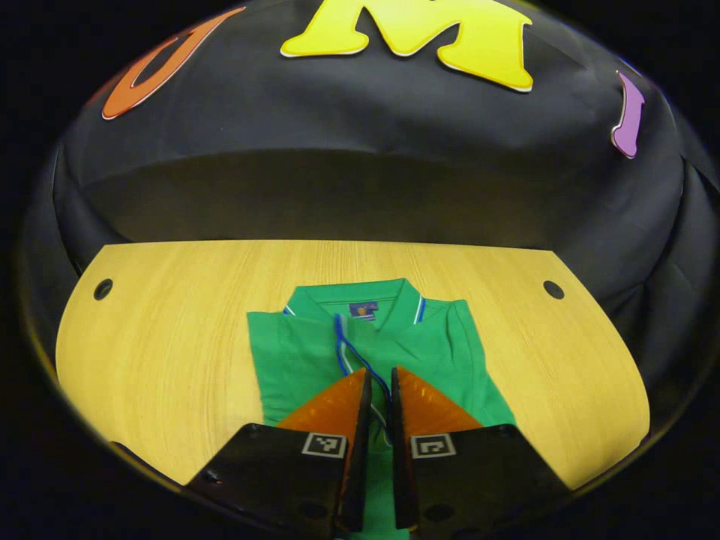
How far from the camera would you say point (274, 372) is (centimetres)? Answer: around 21.0 cm
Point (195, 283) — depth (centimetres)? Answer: around 29.0 cm
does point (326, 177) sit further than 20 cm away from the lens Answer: yes
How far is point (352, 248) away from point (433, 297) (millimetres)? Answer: around 153 mm
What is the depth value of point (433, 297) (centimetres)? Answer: around 30.7 cm
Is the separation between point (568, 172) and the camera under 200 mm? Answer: no
